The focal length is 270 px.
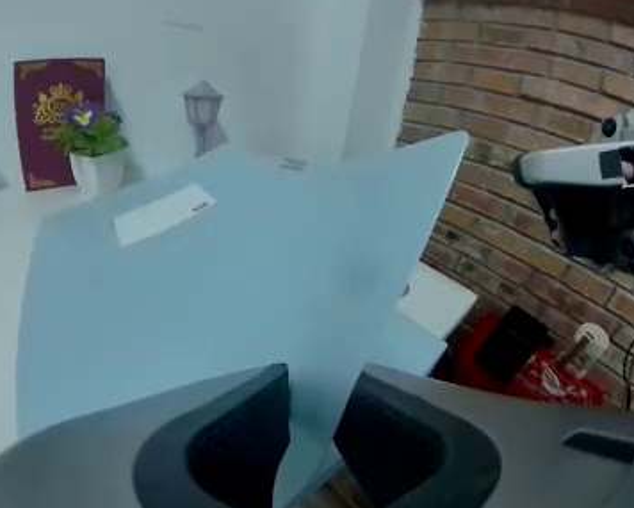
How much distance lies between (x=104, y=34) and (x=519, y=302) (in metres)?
1.05

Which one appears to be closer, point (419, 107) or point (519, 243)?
point (519, 243)

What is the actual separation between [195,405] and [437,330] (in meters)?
0.23

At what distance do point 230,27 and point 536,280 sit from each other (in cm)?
89.8

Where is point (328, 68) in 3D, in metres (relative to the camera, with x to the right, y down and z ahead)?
(0.033, -0.471, 0.594)

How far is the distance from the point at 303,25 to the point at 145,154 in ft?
1.63

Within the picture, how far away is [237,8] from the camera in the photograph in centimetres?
43.1

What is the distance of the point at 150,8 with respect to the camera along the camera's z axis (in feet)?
1.09

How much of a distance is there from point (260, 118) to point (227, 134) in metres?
0.10

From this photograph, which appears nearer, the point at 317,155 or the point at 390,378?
the point at 390,378

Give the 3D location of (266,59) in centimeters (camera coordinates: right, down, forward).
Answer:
(-11.7, -45.9, 53.6)

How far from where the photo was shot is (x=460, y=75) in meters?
0.55

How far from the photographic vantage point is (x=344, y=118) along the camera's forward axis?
0.61m

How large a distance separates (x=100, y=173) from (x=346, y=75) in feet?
1.85

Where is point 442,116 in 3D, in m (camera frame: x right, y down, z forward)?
(0.331, -0.353, 0.615)

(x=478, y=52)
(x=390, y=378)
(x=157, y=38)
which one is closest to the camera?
(x=390, y=378)

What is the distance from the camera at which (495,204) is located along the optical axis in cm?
57.6

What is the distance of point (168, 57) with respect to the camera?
0.41 metres

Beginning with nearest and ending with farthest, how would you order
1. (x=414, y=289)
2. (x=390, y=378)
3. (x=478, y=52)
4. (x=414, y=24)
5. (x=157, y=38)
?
(x=390, y=378), (x=414, y=289), (x=157, y=38), (x=478, y=52), (x=414, y=24)

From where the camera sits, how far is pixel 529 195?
0.51 metres

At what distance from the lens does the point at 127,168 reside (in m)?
0.46

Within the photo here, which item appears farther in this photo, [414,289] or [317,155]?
[317,155]

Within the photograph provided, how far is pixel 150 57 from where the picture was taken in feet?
1.27
